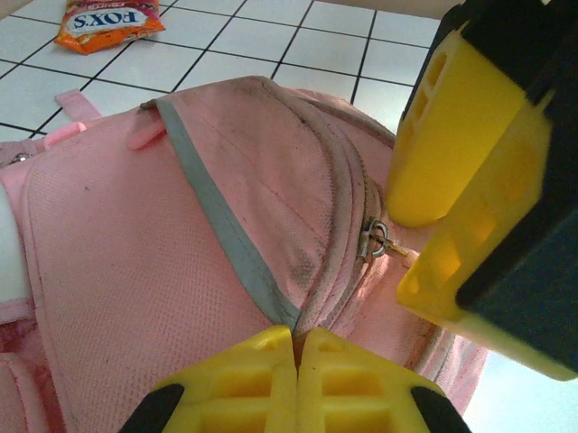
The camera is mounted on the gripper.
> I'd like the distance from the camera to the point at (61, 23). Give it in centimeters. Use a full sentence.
From the viewpoint of this photo, the point at (61, 23) is 44.3 centimeters away.
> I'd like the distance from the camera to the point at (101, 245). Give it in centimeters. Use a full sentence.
From the viewpoint of this photo, the point at (101, 245) is 15.7 centimeters away.
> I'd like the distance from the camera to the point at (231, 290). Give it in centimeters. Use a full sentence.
From the viewpoint of this photo, the point at (231, 290) is 12.1 centimeters away.
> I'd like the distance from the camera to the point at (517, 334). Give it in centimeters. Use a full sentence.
From the viewpoint of this photo, the point at (517, 334) is 6.7 centimeters away.
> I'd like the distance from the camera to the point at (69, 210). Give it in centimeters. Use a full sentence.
From the viewpoint of this photo, the point at (69, 210) is 17.8 centimeters away.
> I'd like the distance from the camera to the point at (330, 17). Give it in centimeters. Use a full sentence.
From the viewpoint of this photo, the point at (330, 17) is 52.7 centimeters away.
